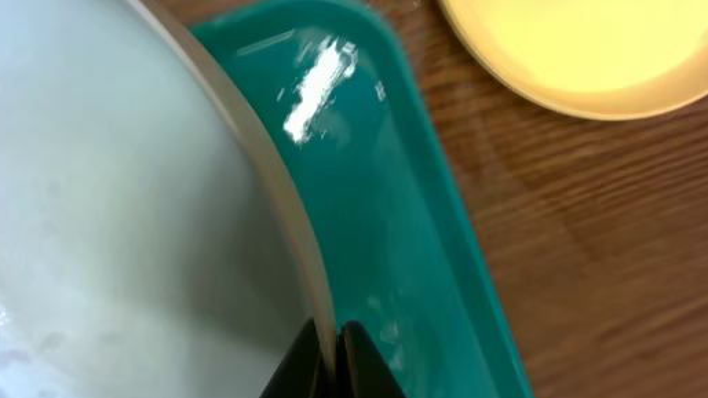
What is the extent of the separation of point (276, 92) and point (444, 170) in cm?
9.3

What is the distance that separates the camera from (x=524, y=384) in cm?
24.6

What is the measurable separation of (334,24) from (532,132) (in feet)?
0.389

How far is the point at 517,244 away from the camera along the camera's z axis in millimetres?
245

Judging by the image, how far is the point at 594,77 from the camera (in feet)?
0.777

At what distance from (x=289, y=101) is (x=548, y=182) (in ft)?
0.472

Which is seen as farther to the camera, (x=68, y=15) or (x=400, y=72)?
(x=400, y=72)

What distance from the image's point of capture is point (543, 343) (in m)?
0.251

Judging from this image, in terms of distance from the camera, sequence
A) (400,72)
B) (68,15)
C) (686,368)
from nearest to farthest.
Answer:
(68,15) < (400,72) < (686,368)

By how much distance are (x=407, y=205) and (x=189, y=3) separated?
5.98 inches

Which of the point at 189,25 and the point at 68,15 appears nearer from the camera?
the point at 68,15

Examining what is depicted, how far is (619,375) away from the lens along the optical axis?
257 mm

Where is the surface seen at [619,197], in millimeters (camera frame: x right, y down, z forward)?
(143, -1, 248)

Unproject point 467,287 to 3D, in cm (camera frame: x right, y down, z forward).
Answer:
(5.9, 4.6, 24.0)

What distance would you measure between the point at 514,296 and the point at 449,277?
38mm

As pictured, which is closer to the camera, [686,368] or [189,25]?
[189,25]

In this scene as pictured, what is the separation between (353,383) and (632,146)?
9.46 inches

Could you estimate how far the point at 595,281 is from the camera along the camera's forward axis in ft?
0.823

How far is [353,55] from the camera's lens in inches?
8.90

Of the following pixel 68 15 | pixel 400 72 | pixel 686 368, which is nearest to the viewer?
pixel 68 15

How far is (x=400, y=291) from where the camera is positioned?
0.239 metres

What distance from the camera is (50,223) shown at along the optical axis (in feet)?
0.406

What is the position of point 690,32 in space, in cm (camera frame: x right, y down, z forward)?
(17.6, -8.8, 23.7)
